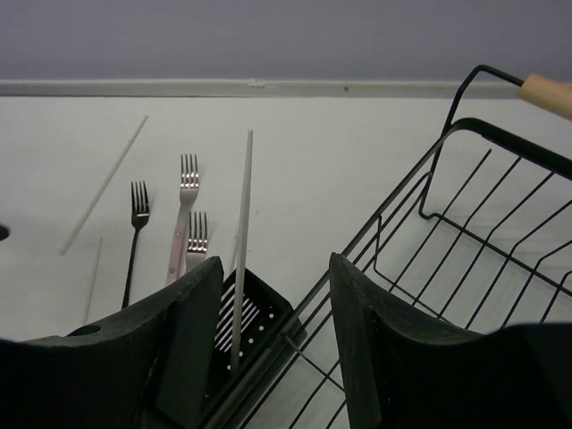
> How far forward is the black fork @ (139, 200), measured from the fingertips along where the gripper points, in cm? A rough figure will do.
~23 cm
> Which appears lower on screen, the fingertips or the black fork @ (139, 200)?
the fingertips
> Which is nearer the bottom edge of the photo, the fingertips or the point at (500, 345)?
the point at (500, 345)
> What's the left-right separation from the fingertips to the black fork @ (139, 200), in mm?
188 mm to the left
